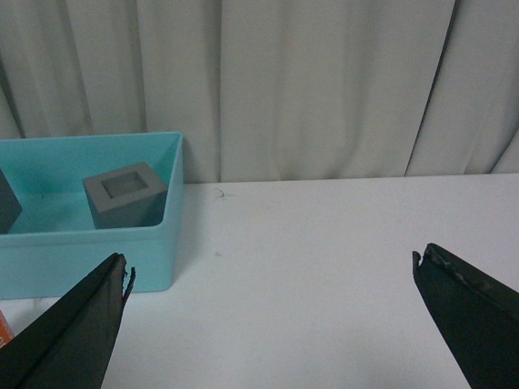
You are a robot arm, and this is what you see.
Tell me how much farther the gripper must advance to line up with the square-recess cube at <125, 197>.
[A] 3.1 inches
[B] 6.0 inches
[C] 22.7 inches
[D] 11.6 inches
D
Would the gripper have to move left or right to meet the square-recess cube at <125, 197>?
[A] left
[B] right
A
